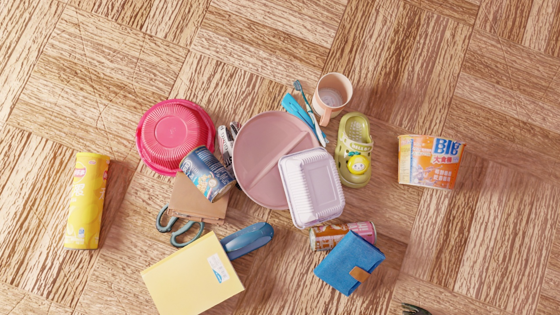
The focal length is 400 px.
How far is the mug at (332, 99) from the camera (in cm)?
95.1
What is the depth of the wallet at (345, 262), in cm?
89.6
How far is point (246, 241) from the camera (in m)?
0.876
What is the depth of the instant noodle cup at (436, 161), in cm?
92.3
